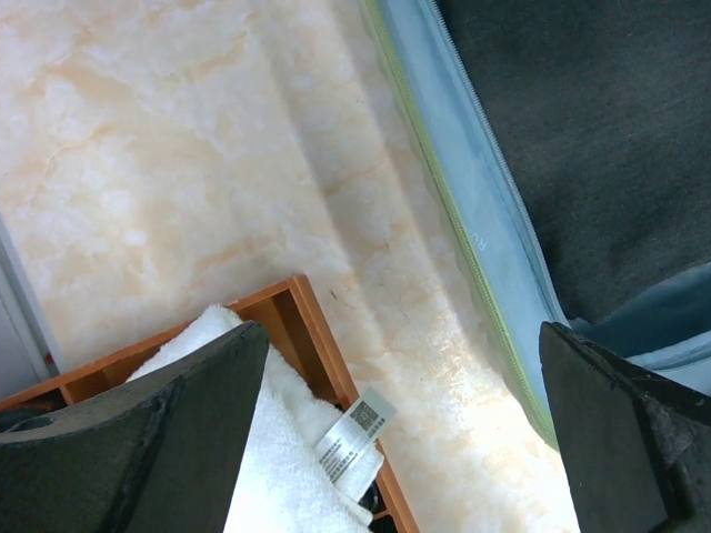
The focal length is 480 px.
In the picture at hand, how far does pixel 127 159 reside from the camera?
1.247 ft

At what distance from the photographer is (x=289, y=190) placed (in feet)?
1.225

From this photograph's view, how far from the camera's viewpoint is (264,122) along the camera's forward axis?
1.225ft

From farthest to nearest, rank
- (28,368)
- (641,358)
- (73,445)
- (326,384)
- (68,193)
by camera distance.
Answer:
(28,368), (68,193), (326,384), (641,358), (73,445)

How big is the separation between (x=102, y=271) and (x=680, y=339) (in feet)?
1.459

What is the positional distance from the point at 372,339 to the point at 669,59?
0.269 m

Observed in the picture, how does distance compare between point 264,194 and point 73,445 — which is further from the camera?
point 264,194

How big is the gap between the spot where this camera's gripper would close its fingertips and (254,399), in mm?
47

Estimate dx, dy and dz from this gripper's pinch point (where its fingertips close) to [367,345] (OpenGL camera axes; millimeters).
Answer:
(-4, -42, -224)

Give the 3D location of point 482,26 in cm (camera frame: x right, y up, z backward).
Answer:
(7.5, 14.1, -27.4)

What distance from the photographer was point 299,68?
0.371m

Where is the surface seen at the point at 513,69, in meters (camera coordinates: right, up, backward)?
(0.095, 0.118, -0.280)

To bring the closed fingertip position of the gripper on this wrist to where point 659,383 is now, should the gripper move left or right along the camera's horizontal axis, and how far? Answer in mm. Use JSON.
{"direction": "right", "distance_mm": 44}

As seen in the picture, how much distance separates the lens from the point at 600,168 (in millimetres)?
275

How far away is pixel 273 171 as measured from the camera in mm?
374

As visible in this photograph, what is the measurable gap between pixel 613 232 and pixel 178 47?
1.112 feet

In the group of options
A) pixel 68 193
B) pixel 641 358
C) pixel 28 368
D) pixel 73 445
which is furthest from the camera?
pixel 28 368

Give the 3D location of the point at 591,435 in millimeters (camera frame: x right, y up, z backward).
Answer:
(52, -37, -100)

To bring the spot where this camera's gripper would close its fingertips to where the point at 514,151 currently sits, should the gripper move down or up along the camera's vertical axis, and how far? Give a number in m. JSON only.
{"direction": "up", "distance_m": 0.090}

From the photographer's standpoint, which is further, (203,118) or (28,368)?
(28,368)

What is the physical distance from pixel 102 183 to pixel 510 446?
37.5cm

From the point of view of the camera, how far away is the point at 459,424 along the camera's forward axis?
37.0 centimetres

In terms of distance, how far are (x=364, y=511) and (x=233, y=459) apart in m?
0.194

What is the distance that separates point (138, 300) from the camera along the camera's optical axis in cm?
38.2

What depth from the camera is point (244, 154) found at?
0.375 metres

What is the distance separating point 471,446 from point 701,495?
1.081 ft

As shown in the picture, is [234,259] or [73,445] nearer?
[73,445]
